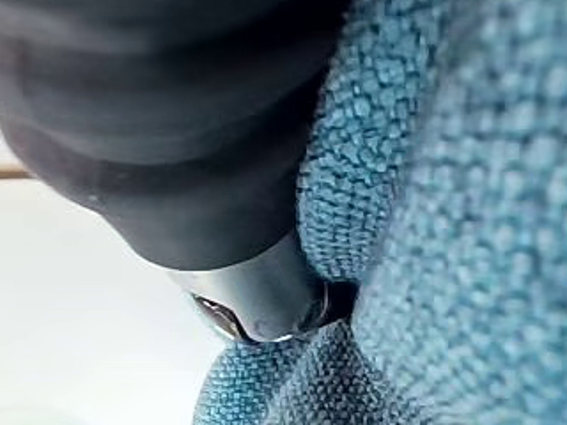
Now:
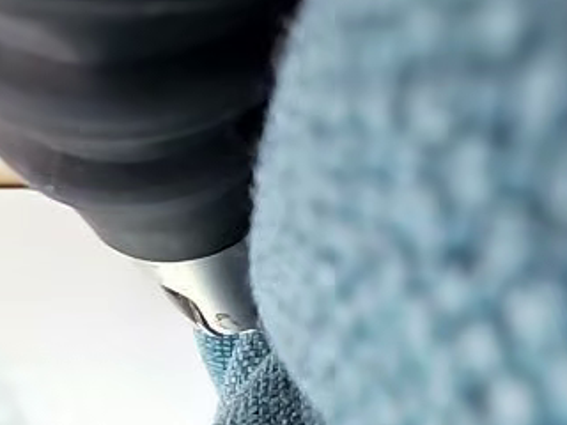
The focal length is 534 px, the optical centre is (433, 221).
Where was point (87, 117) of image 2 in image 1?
on the gripper
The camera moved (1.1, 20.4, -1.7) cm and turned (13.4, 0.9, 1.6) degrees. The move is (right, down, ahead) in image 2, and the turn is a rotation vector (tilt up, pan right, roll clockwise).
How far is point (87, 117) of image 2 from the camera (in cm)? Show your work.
Match in image 1: it moves with the camera, so can't triangulate
Estimated depth ~ 4.9 cm
